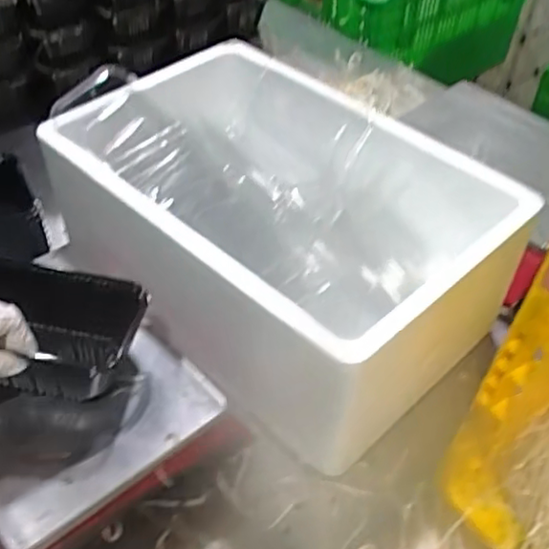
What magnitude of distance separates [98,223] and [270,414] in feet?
0.97

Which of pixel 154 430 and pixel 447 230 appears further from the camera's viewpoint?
pixel 447 230

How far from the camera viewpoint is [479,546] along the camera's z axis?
24.30 inches

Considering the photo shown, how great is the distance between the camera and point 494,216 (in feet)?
2.34

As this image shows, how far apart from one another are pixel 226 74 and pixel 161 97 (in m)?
0.09

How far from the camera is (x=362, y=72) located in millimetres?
1340

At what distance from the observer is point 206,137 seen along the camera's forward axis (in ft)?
2.92

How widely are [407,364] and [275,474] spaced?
7.15 inches

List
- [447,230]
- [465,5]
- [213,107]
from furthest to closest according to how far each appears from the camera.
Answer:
[465,5] → [213,107] → [447,230]

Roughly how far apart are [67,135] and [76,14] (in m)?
0.47

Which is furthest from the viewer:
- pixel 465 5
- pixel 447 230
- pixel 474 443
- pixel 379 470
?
pixel 465 5

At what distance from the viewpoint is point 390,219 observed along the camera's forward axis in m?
0.81

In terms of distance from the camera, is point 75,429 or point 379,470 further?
point 379,470

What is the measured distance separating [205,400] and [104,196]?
0.26 meters

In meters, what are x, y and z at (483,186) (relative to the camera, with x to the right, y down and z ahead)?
(0.227, -0.094, 0.725)

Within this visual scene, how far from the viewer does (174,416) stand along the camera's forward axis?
60.4 cm

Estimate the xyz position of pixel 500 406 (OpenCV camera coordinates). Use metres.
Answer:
(0.194, 0.113, 0.560)

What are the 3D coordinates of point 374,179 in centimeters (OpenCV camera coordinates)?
(12.2, -11.5, 81.9)

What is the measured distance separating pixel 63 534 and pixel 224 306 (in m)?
0.24

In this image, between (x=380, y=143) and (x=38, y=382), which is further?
(x=380, y=143)

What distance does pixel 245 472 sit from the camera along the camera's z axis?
679 millimetres

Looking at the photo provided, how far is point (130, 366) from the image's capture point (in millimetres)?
637

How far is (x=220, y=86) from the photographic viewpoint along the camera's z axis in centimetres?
87.1
